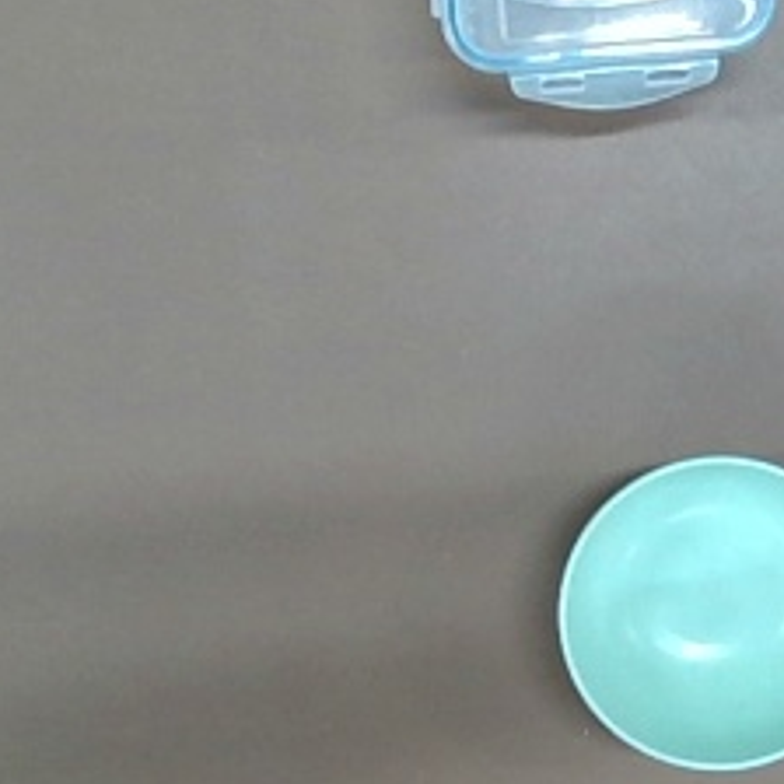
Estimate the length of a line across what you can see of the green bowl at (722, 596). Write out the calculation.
Actual size ≈ 13.5 cm
Opposite edges: (721, 456), (721, 768)
Size in pixels = 768 − 456 = 312 px
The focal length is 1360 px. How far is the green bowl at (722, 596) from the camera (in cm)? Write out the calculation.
Distance = focal length × actual size ÷ size in pixels = 1360 × 13.5 ÷ 312 = 58.8 cm
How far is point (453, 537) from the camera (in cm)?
61.8
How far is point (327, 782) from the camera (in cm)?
63.0
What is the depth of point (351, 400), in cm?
61.2
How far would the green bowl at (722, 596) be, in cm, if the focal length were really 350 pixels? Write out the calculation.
Distance = focal length × actual size ÷ size in pixels = 350 × 13.5 ÷ 312 = 15.1 cm
